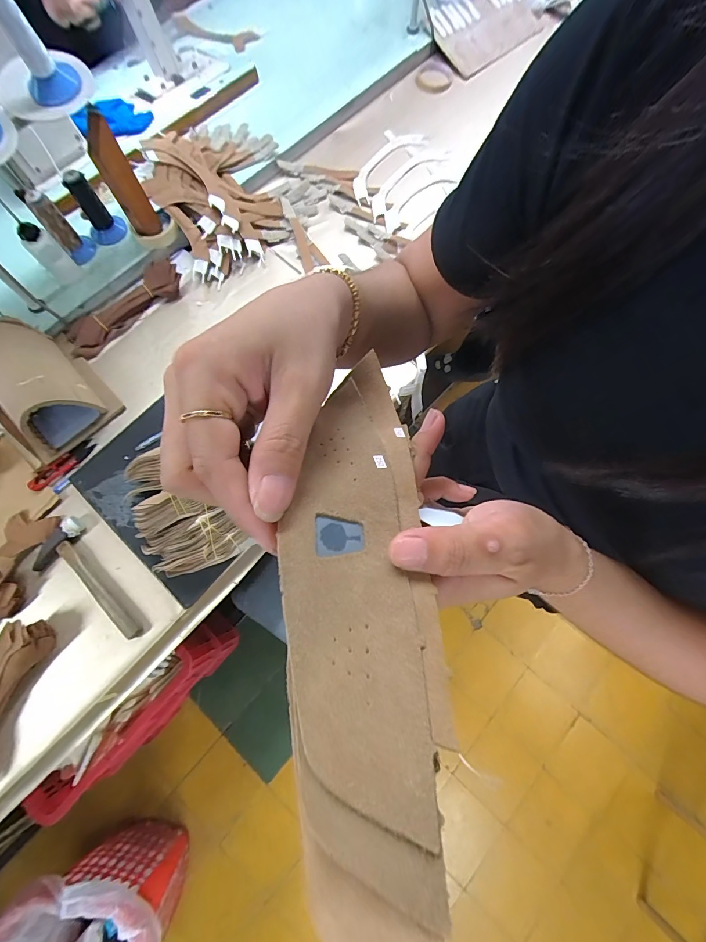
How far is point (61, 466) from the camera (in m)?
0.646
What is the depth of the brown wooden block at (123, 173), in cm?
66.6
